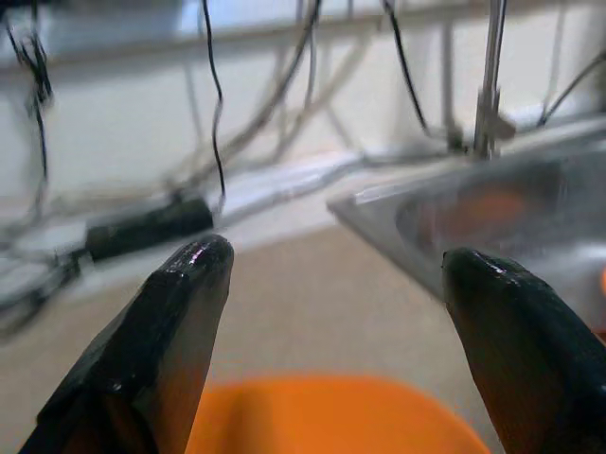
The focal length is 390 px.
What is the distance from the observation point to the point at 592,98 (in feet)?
2.176

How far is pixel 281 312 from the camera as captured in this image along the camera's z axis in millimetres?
293

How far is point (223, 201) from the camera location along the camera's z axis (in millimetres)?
481

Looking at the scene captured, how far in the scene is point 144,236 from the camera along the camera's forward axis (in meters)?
0.415

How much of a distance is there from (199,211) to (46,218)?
17.2 centimetres

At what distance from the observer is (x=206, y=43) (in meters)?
0.413

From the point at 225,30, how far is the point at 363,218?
0.823ft

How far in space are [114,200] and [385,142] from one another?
0.375m

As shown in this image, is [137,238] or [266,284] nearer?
[266,284]

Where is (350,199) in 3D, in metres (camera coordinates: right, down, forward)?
(0.055, -0.038, 0.475)

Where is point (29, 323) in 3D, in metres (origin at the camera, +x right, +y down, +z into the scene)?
(-0.235, 0.080, 0.321)

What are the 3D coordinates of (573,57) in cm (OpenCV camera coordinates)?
(43.8, -28.5, 62.0)

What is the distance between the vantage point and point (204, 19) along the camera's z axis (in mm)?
391

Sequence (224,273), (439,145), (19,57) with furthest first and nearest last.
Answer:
(439,145), (19,57), (224,273)

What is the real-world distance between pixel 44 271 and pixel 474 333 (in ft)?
1.426

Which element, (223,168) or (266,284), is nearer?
(266,284)

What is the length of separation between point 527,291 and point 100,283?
38.7 centimetres

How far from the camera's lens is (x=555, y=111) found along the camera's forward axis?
642 mm

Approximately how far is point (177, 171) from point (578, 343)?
0.455 m

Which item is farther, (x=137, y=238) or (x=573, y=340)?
(x=137, y=238)

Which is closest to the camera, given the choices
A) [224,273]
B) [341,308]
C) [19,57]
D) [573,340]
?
[573,340]

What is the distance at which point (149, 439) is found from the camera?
0.061 meters

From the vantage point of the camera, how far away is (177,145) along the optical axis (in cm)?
45.0
